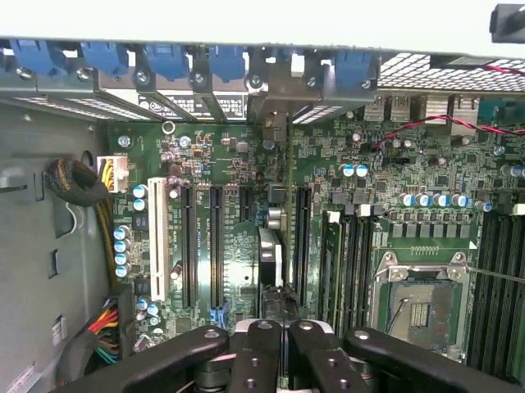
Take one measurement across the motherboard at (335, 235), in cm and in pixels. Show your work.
Actual span ≈ 27.4 cm
Endpoints: (115, 224), (481, 243)
Span in the image = √((481 - 115)² + (243 - 224)²) = 366 px
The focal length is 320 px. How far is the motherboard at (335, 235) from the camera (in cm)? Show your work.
Distance from the camera = focal length · actual span / span in the image = 320 · 27.4 / 366 = 24.0 cm
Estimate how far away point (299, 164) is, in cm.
23.1
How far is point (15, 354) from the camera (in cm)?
14.6
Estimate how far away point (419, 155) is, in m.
0.234
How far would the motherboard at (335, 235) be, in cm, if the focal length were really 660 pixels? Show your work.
Distance from the camera = focal length · actual span / span in the image = 660 · 27.4 / 366 = 49.4 cm
